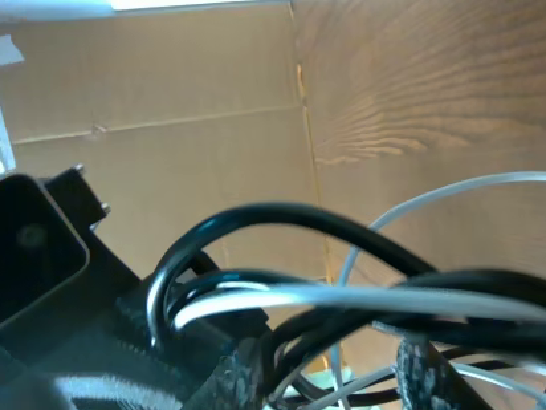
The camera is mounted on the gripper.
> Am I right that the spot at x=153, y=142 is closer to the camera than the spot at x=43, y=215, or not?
Nope.
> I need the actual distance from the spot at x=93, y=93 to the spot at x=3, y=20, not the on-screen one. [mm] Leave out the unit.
192
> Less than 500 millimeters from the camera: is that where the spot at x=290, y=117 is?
Nope.
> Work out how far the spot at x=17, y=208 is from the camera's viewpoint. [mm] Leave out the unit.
155
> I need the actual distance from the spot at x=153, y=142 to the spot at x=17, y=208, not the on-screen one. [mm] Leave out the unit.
752
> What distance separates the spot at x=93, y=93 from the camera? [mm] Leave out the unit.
863
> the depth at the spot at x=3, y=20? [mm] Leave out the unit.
839
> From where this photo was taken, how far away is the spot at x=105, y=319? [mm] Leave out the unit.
159
